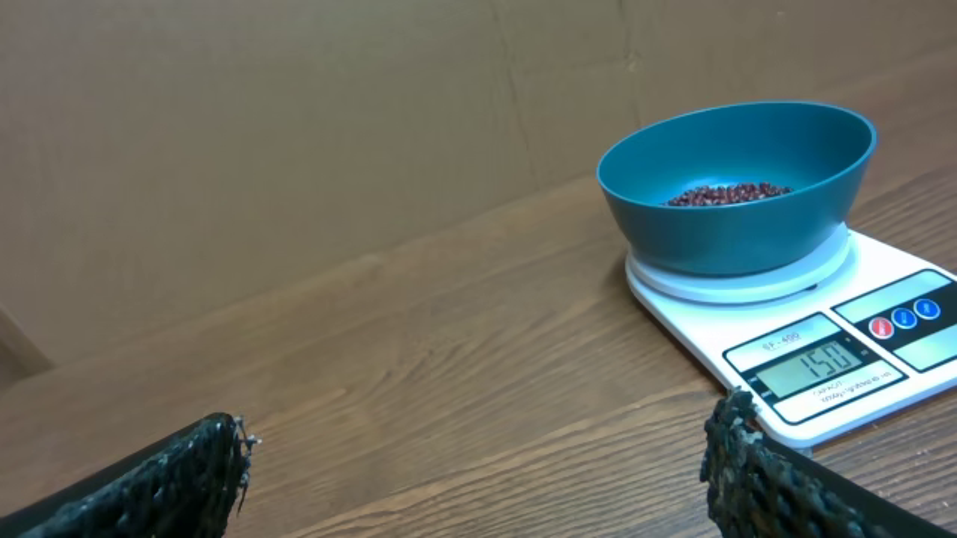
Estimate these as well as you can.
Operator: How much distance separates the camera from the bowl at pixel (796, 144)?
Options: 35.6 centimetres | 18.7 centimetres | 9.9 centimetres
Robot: 35.6 centimetres
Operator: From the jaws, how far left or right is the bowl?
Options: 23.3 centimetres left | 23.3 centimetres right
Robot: 23.3 centimetres right
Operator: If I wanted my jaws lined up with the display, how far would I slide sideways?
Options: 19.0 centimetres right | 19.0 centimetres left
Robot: 19.0 centimetres right
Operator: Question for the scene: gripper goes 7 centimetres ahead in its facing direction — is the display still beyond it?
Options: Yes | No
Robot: Yes
